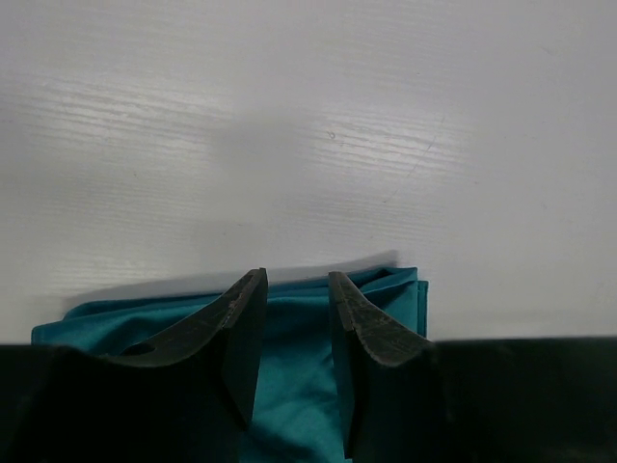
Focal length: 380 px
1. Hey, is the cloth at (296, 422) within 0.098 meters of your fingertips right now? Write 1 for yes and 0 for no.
0
